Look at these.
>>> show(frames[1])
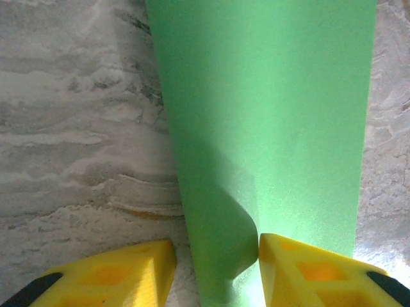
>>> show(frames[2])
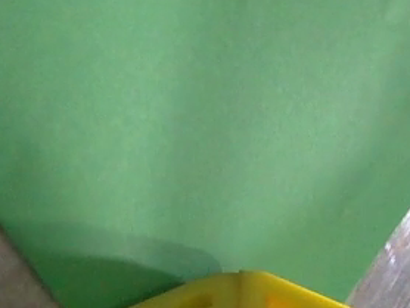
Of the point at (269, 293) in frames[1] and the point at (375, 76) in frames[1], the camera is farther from the point at (375, 76) in frames[1].
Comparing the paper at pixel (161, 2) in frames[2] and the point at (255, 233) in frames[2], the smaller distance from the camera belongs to the paper at pixel (161, 2) in frames[2].
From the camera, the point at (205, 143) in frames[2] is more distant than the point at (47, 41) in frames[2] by 2.1 cm.
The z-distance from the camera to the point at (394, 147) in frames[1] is 12.7 cm.
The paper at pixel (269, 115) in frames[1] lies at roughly 8.8 cm from the camera.
